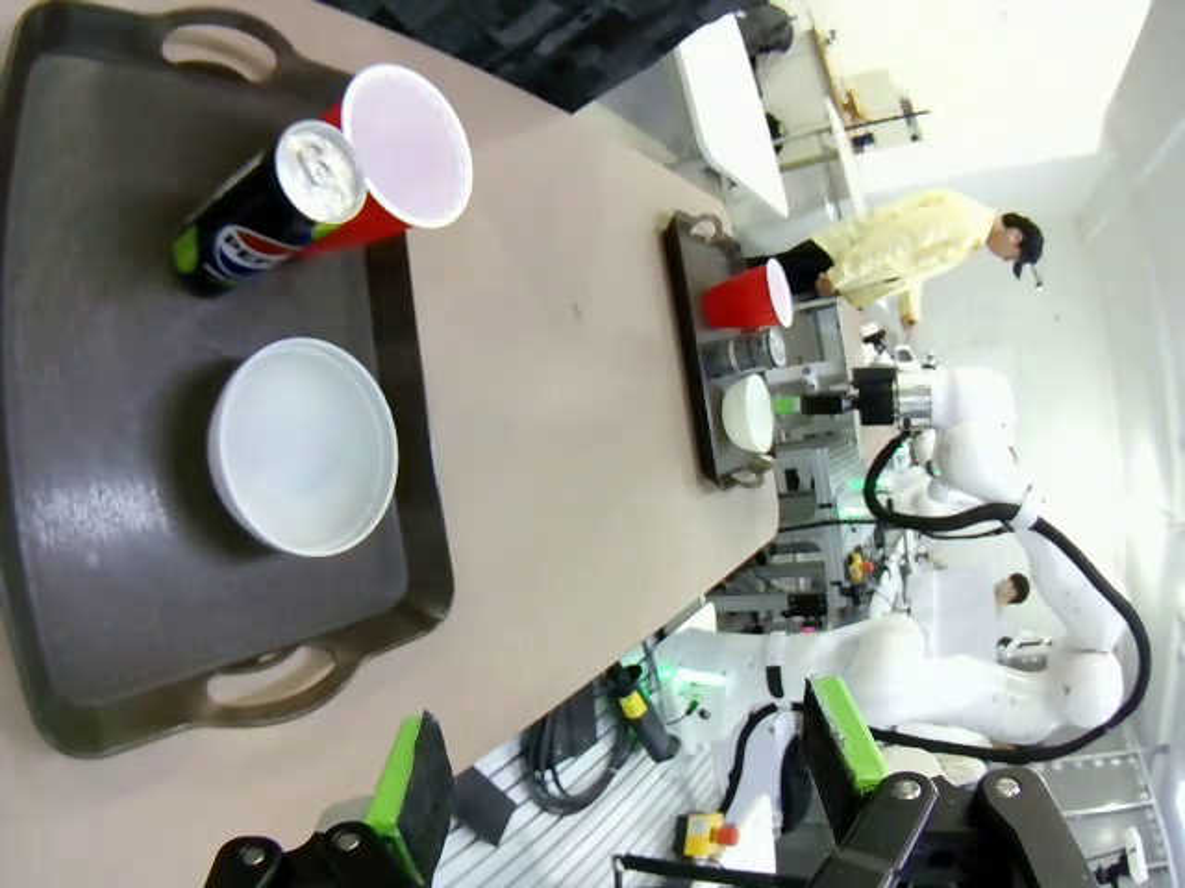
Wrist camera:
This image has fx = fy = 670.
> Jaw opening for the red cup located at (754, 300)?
Somewhere near 8.4 cm.
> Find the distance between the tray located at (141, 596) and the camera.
I'd estimate 29.2 cm.
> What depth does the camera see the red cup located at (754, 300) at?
Roughly 94.4 cm from the viewpoint.
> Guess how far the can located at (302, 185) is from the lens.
Roughly 26.8 cm from the viewpoint.
